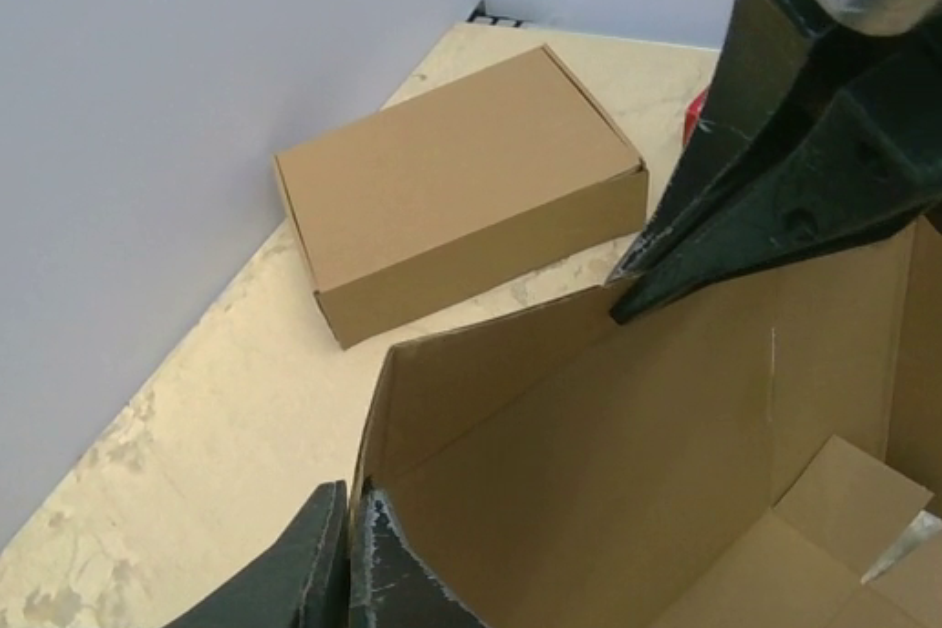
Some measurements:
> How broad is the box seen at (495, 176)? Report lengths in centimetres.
25.6 centimetres
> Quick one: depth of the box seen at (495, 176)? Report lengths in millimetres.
544 millimetres
